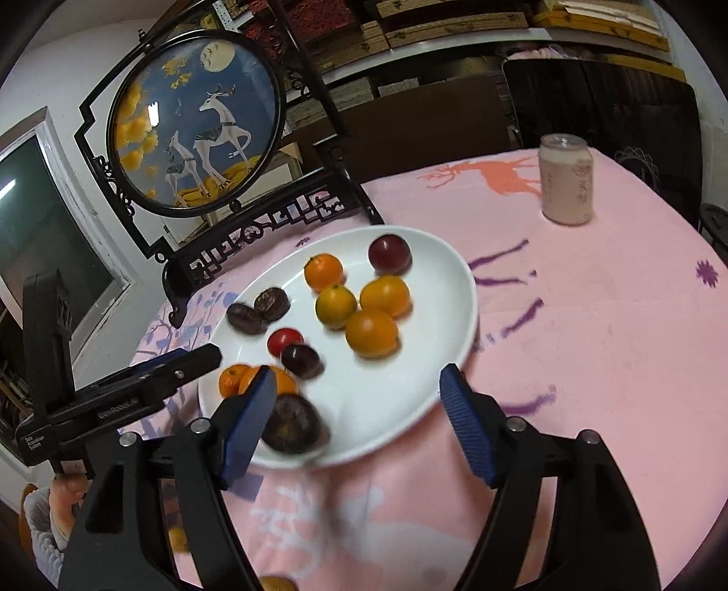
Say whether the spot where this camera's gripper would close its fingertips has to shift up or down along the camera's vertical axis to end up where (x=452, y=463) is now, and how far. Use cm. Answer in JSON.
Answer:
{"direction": "down", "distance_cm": 6.1}

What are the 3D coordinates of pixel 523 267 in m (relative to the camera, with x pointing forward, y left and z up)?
(0.224, -0.149, 0.027)

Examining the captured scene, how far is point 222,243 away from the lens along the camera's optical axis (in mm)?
428

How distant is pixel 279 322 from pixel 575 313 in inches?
11.11

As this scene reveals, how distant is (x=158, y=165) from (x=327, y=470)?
0.47m

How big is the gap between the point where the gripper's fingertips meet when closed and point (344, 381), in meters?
0.09

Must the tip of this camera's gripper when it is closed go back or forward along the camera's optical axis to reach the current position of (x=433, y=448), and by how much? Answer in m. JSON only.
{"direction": "forward", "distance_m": 0.020}

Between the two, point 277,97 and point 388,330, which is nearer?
point 388,330

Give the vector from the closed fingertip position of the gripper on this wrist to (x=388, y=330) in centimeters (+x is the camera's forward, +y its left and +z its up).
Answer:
(6.7, -1.9, 1.3)

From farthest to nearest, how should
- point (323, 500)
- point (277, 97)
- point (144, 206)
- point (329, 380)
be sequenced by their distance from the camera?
point (144, 206) → point (277, 97) → point (329, 380) → point (323, 500)

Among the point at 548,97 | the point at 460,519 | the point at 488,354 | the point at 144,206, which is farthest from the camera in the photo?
the point at 548,97

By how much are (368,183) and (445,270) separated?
0.36 meters

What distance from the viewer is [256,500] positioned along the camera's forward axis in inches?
6.13

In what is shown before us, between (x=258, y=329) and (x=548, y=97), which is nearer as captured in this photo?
(x=258, y=329)

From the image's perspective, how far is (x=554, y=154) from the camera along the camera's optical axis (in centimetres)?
20.2

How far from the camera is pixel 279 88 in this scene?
308mm

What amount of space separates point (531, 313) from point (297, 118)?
3.967ft

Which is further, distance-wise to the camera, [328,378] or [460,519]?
[328,378]

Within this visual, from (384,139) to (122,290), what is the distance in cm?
137.8

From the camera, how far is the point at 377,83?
34.13 inches

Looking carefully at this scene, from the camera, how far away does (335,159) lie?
0.38m

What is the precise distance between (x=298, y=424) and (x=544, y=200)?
0.32 meters

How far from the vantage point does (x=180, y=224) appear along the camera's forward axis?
1.22 meters

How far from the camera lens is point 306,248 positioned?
1.088 ft

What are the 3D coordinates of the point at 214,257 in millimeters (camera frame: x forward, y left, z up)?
(446, 257, 70)

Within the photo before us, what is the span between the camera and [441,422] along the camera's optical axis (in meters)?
0.16

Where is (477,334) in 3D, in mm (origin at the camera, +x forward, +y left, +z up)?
(197, -89, -28)
